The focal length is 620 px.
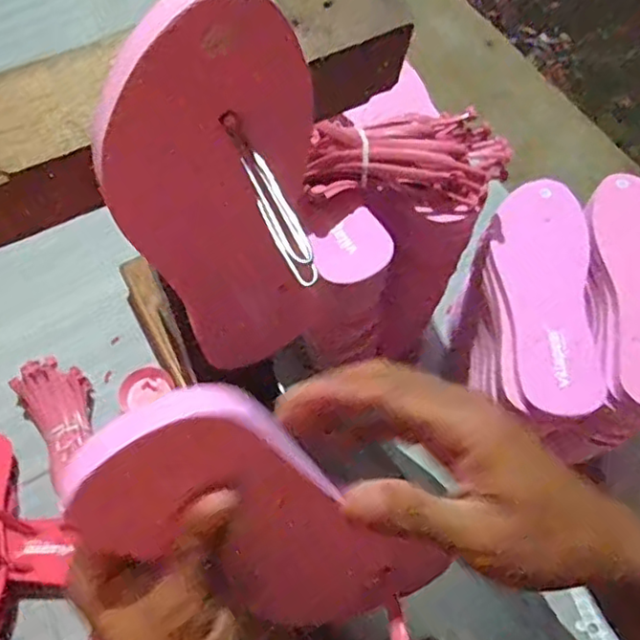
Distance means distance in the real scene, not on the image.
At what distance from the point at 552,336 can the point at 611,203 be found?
0.526 feet

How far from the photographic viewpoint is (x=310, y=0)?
0.287 metres

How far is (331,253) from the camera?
554 millimetres

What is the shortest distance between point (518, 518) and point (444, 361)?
635mm

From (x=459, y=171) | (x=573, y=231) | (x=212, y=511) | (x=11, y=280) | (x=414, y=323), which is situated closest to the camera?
(x=212, y=511)

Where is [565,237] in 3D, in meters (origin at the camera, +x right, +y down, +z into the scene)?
(0.239, -0.080, 0.628)

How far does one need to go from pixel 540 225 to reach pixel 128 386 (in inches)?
20.37

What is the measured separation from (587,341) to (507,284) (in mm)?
87

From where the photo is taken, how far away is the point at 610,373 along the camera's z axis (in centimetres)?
56.7

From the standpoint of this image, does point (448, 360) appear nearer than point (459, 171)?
No

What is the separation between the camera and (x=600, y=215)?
0.633 meters

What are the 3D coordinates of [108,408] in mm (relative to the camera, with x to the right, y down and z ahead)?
(-266, 111, 768)

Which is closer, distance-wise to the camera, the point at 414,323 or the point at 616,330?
the point at 616,330

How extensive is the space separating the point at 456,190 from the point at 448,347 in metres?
0.318

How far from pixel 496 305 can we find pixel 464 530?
0.415 meters

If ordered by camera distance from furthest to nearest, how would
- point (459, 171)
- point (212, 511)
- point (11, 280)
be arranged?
point (11, 280), point (459, 171), point (212, 511)

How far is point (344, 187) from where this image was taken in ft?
1.804

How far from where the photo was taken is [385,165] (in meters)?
0.548

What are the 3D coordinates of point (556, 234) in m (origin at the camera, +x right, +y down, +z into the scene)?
(0.230, -0.083, 0.629)

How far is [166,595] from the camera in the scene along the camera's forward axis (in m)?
0.222

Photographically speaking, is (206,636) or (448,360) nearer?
(206,636)

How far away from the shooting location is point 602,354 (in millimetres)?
576

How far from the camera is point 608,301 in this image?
0.597 meters
